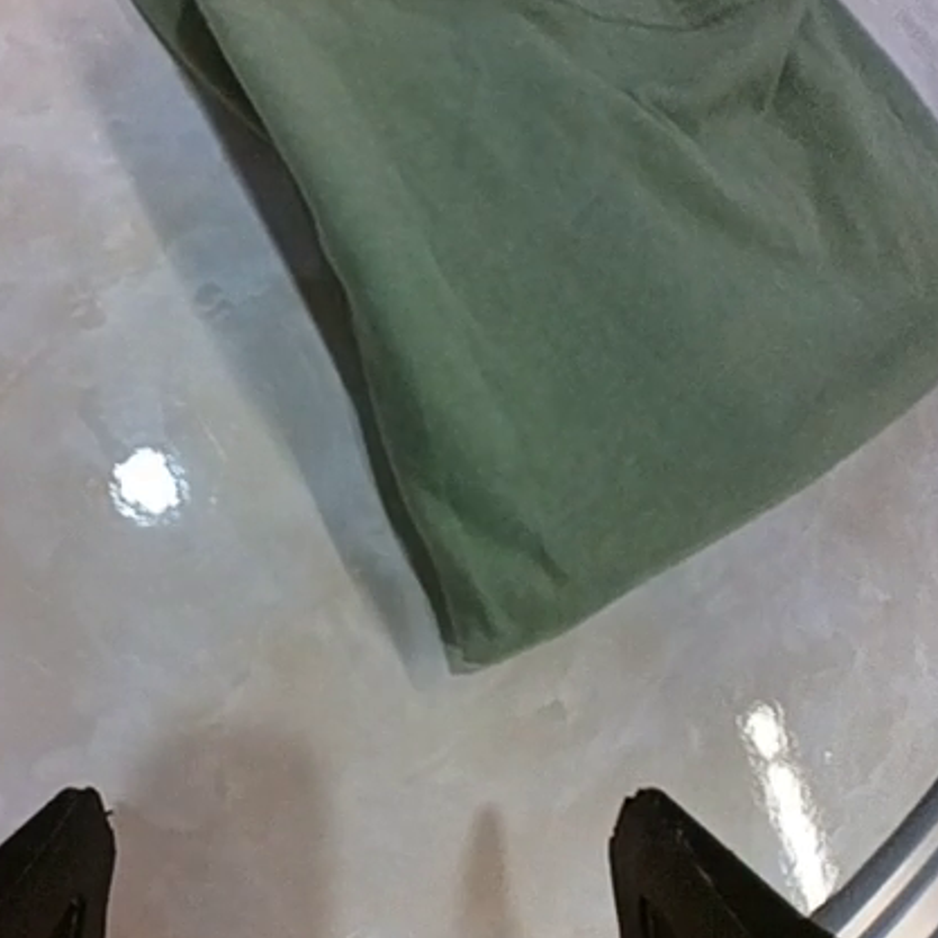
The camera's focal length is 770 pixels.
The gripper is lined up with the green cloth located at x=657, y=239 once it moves 77 mm right and 58 mm up.
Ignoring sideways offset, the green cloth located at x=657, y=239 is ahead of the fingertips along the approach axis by 128 mm.
